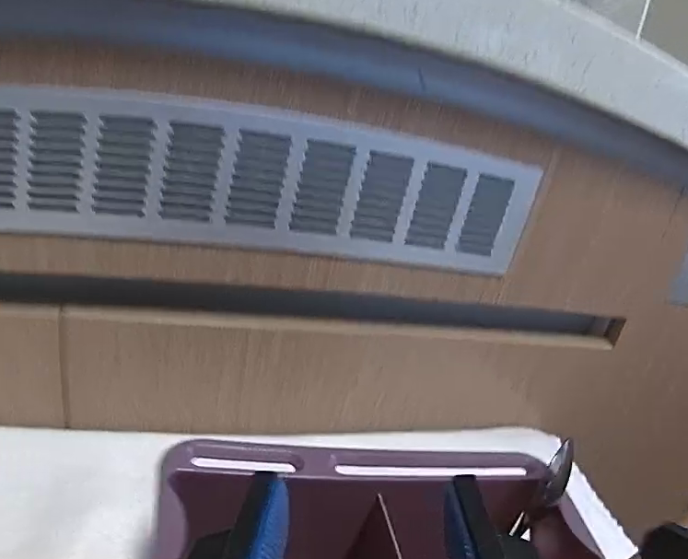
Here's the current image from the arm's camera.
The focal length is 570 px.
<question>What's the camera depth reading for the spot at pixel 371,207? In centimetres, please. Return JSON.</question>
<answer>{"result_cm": 33.8}</answer>
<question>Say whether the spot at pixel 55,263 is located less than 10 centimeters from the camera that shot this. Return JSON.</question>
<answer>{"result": false}</answer>
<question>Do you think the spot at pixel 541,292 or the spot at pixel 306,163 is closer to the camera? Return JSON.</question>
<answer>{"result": "spot at pixel 306,163"}</answer>
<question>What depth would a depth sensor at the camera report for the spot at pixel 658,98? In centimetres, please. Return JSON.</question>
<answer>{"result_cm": 32.9}</answer>
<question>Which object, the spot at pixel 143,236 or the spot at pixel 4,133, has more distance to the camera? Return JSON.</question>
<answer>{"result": "spot at pixel 143,236"}</answer>
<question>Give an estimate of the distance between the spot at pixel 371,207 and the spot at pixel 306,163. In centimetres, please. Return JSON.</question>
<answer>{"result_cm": 5.0}</answer>
